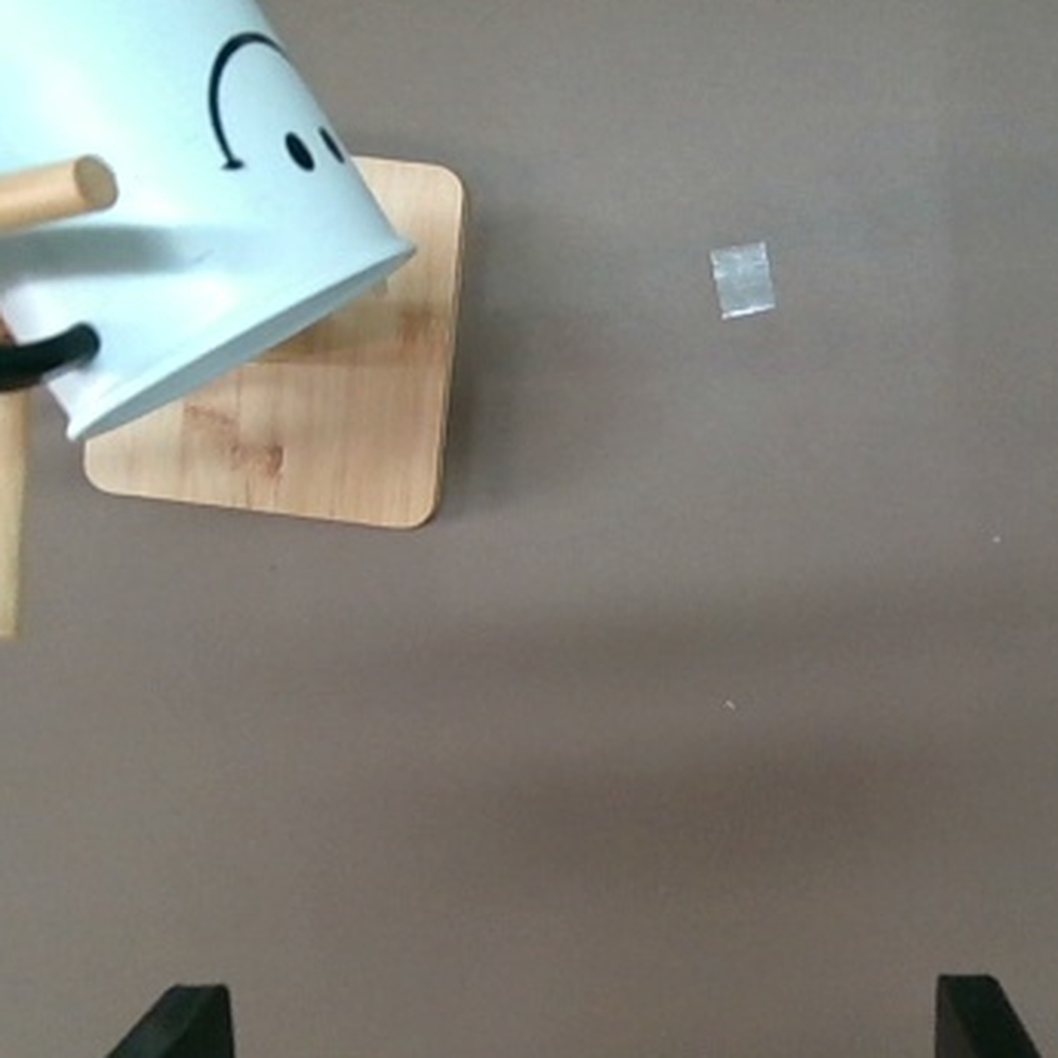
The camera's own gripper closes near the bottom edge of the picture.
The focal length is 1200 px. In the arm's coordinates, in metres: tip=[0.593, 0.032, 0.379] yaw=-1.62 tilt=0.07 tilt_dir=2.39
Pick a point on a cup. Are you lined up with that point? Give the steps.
Cup: at (115, 38)
Spot straight below the gripper: (682, 576)
Gap right in the picture ≈ -0.102 m
Gap up in the picture ≈ 0.156 m
Picture right, in the arm's axes = (cos(yaw), sin(yaw)) = (cos(-1.62), sin(-1.62)) = (-0.049, -0.999)
Picture up, in the arm's axes = (-sin(yaw), cos(yaw)) = (0.999, -0.049)
Move = gap right × picture right + gap up × picture up = -0.102 × (-0.049, -0.999) + 0.156 × (0.999, -0.049) = (0.161, 0.094) m
New position = tip + move = (0.593, 0.032) + (0.161, 0.094) = (0.754, 0.126) m
Length of the move = √(0.161² + 0.094²) = 0.186 m
Lined up (within 0.02 m)? 0.186 ≥ 0.02, so no
